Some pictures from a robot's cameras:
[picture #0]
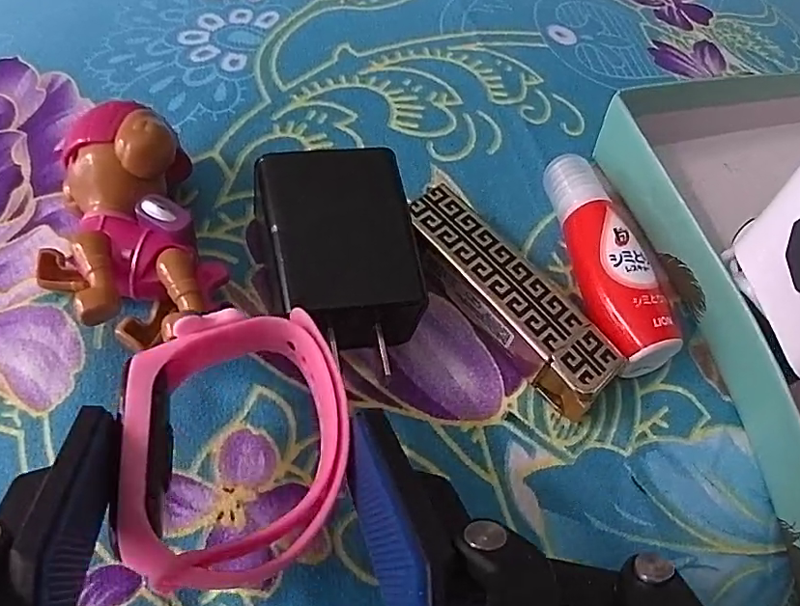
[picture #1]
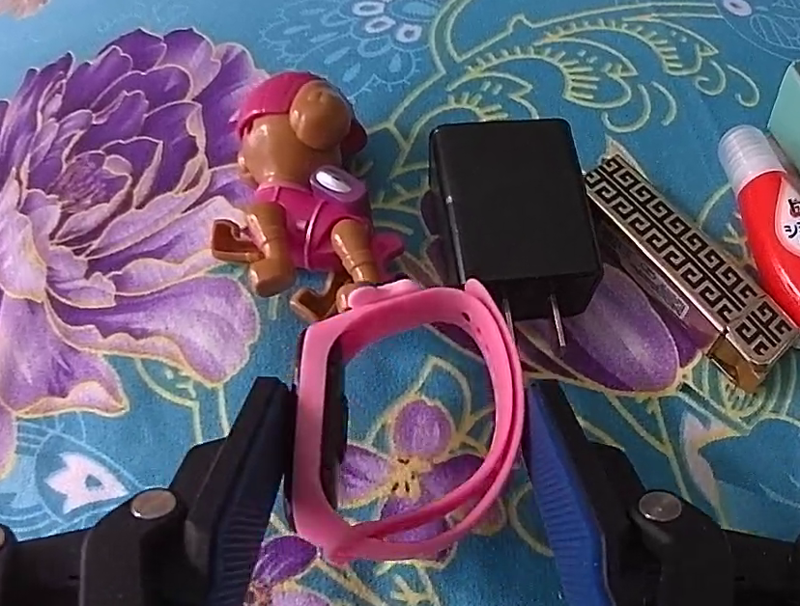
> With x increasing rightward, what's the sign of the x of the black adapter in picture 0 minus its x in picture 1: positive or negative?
negative
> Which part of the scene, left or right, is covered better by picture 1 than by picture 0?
left
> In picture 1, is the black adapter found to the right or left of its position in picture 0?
right
